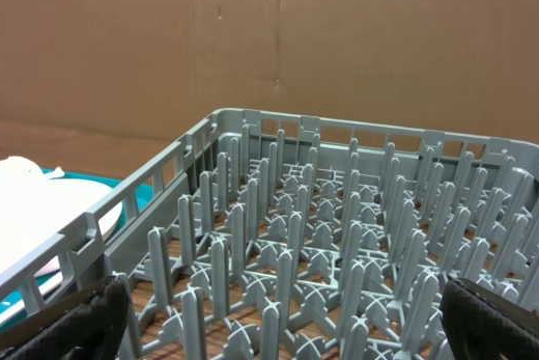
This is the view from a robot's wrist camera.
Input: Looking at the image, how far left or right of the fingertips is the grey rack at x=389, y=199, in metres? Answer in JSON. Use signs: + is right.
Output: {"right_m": 0.142}
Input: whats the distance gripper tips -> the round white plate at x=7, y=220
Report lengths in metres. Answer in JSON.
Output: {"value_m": 0.429}
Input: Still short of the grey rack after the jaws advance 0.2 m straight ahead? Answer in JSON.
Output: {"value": true}
